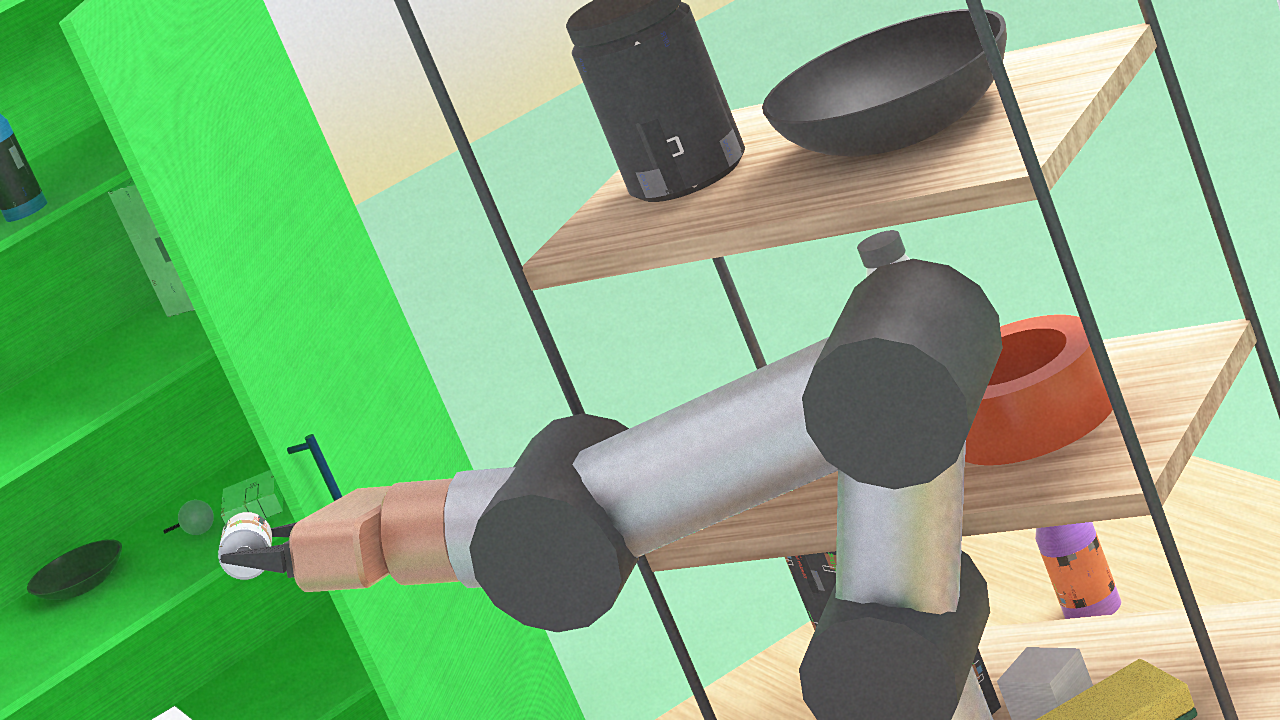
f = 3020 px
measured depth of the block near (1043, 681) ... 6.6 ft
measured depth of the bottle near (1078, 570) ... 7.2 ft
measured depth of the bowl near (884, 79) ... 6.5 ft
measured depth of pixel (947, 72) ... 6.4 ft
